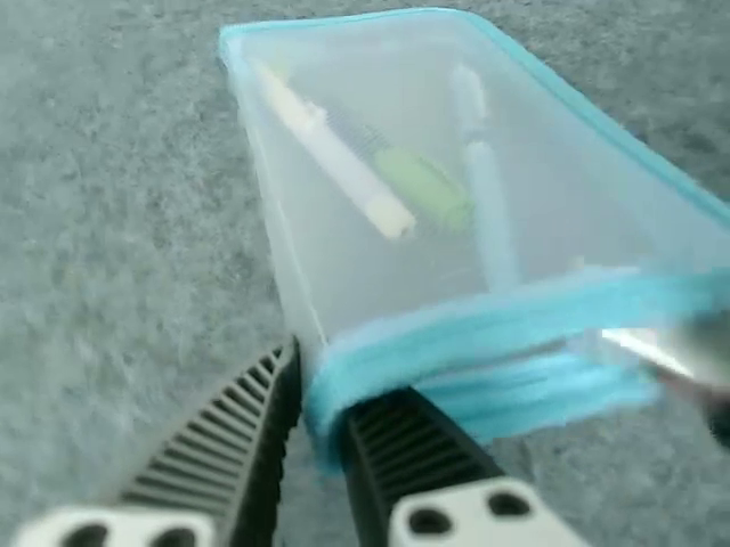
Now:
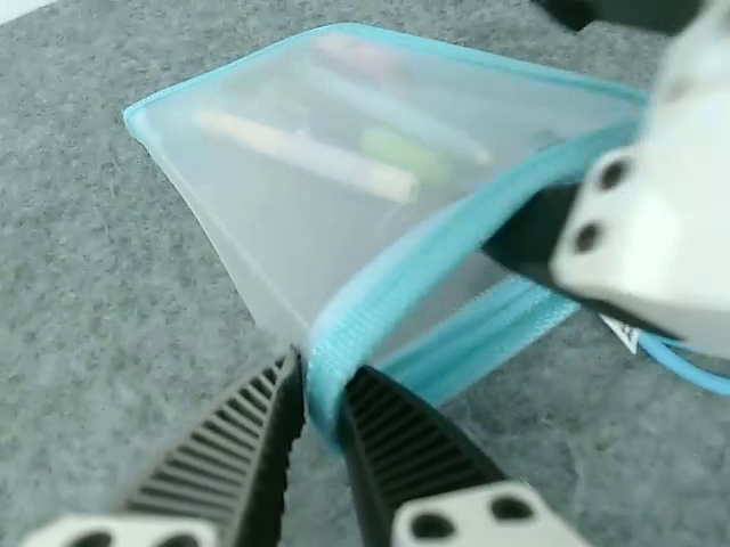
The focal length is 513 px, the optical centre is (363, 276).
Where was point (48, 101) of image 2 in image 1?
[28, 34]
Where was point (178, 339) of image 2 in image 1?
[147, 300]
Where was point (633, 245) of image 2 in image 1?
moved
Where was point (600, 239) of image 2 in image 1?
moved
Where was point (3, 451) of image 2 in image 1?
out of view
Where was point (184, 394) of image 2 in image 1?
[148, 358]
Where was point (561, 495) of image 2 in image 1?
hidden
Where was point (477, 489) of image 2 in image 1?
on the gripper
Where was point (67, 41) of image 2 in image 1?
out of view
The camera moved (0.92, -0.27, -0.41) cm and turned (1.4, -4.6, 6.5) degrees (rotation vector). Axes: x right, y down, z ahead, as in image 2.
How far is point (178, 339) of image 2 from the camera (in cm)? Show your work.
Match in image 1: (147, 300)
Lens distortion: small
Without the rotation = (147, 300) rotated by (-1.4, 4.6, -6.5) degrees = (198, 333)
Shift in x = 198 - 178 = 20 px
Pixels from centre = 198 - 363 = -165 px
Depth = (focal length × move right - pixels from centre × move ahead) / shift = (513 × 0.92 - (-165) × (-0.41)) / 20 = (471.96 - 67.65) / 20 = 404.31 / 20 = 20.2 cm
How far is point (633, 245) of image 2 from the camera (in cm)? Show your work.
Match in image 1: it moved, so can't triangulate
Depth by eye ≈ 8.0 cm
